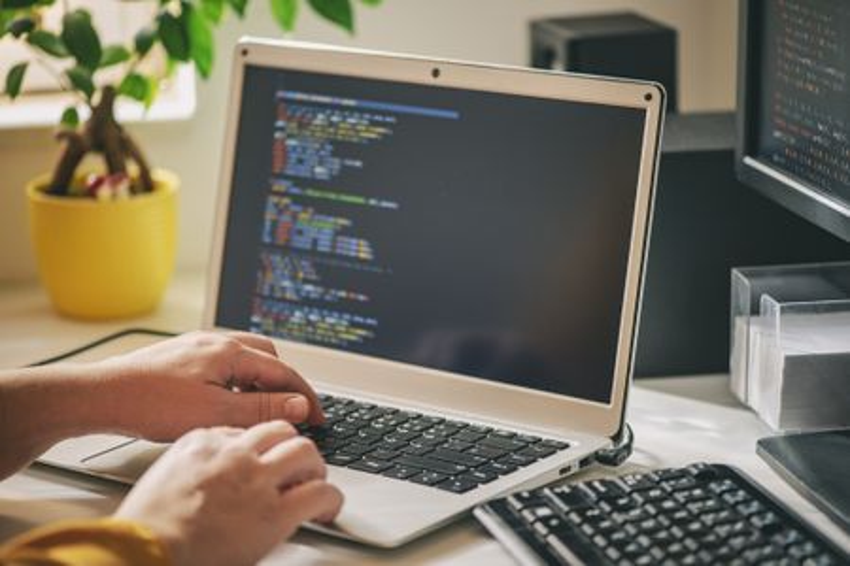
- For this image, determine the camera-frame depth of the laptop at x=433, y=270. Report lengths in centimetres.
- 171.0 centimetres
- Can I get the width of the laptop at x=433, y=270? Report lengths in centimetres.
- 33.1 centimetres
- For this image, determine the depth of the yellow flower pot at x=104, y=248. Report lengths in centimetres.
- 196.4 centimetres
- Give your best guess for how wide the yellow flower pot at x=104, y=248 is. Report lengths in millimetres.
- 111 millimetres
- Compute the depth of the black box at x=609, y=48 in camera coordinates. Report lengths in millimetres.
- 2063 millimetres
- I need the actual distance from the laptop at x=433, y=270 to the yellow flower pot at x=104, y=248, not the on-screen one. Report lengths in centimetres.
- 36.5 centimetres
